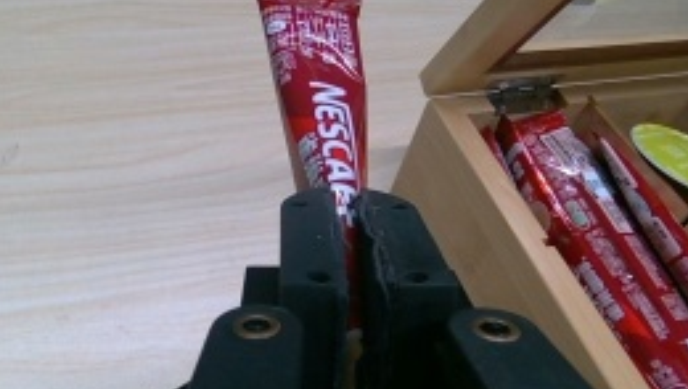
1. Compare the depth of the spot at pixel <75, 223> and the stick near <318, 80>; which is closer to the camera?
stick near <318, 80>
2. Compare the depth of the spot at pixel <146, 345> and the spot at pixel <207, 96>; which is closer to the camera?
spot at pixel <146, 345>
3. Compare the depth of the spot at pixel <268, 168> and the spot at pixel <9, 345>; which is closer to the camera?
spot at pixel <9, 345>
